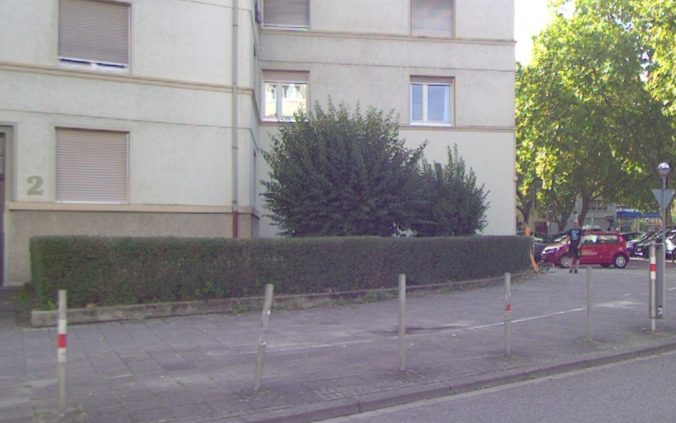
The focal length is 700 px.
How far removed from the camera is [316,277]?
1272cm

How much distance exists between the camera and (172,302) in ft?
35.9

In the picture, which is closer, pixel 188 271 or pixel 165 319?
pixel 165 319

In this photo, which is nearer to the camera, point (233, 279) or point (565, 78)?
point (233, 279)

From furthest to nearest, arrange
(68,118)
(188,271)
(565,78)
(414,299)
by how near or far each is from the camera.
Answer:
(565,78) → (68,118) → (414,299) → (188,271)

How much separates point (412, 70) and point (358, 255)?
12752 mm

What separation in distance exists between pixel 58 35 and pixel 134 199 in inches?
158

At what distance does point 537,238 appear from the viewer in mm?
33360

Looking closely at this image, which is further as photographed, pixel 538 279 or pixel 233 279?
pixel 538 279

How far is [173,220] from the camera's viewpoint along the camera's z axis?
17.9 meters

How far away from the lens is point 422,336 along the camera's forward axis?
8.57m

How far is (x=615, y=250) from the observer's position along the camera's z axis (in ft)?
92.6

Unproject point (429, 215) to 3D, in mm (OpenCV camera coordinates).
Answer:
(2174, 94, 16473)

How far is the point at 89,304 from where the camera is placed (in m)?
10.3

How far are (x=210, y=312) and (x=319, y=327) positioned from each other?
2.02 metres

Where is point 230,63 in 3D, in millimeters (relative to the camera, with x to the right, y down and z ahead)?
(-2719, -3674, 18556)

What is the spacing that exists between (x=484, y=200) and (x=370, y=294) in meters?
7.77

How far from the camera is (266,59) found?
2409 centimetres

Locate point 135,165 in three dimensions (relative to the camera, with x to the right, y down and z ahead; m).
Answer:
(-4.85, -1.06, 17.62)

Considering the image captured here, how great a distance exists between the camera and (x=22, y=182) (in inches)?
654

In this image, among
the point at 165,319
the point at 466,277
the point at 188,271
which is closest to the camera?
the point at 165,319

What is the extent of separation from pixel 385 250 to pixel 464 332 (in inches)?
198

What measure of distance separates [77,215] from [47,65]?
10.9ft
